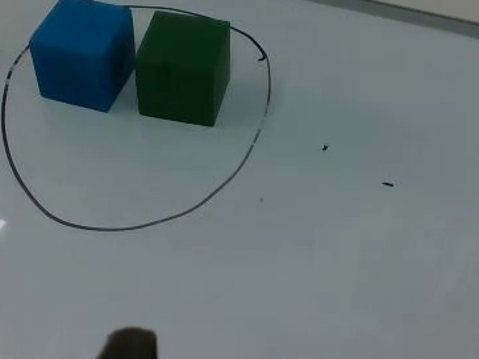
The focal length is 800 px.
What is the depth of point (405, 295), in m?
0.43
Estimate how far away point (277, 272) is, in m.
0.44
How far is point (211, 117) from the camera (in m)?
0.50
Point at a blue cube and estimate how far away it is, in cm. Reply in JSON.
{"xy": [82, 45], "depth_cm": 48.7}
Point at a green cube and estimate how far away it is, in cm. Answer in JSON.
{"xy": [184, 51], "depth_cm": 48.1}
